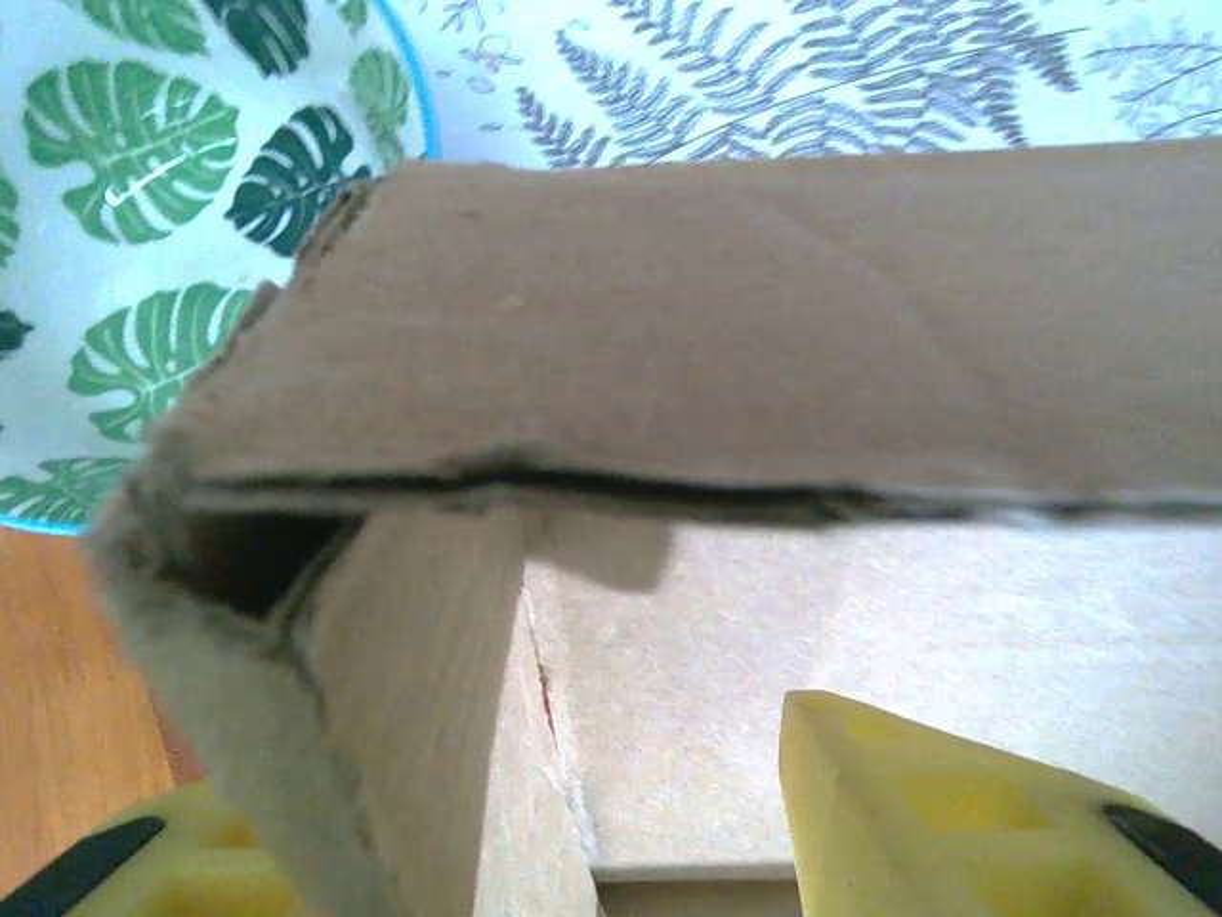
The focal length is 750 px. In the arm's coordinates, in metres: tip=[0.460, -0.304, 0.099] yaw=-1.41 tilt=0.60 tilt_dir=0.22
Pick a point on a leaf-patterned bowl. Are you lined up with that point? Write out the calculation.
Leaf-patterned bowl: at (184, 134)
Where the gripper would land if lowered vertically: (640, 672)
Gap right in the image ~ -0.107 m
Gap up in the image ~ 0.124 m
Image right, in the arm's axes = (cos(yaw), sin(yaw)) = (cos(-1.41), sin(-1.41)) = (0.160, -0.987)
Image up, in the arm's axes = (-sin(yaw), cos(yaw)) = (0.987, 0.160)
Move = gap right * image right + gap up * image up = -0.107 * (0.160, -0.987) + 0.124 * (0.987, 0.160) = (0.105, 0.125) m
Target = tip + move = (0.460, -0.304) + (0.105, 0.125) = (0.565, -0.179) m
Distance to move = sqrt(0.105**2 + 0.125**2) = 0.163 m
Lined up (within 0.02 m)? 0.163 >= 0.02, so no
